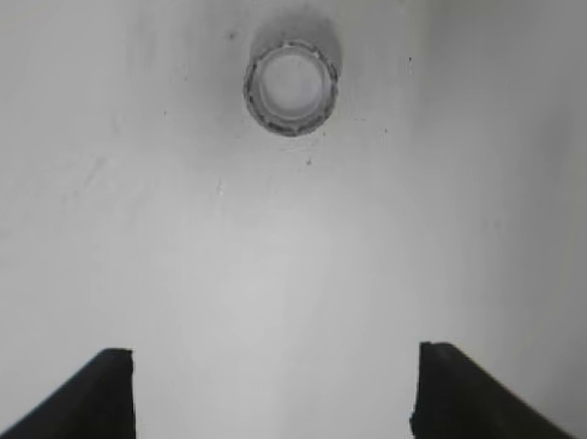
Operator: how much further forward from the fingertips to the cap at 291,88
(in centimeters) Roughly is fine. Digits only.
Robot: 10
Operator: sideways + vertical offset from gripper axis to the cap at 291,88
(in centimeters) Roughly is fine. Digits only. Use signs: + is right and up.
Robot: (1, 5)
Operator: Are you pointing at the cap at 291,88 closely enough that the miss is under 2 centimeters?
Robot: no
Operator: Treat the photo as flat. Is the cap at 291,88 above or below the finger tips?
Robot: above
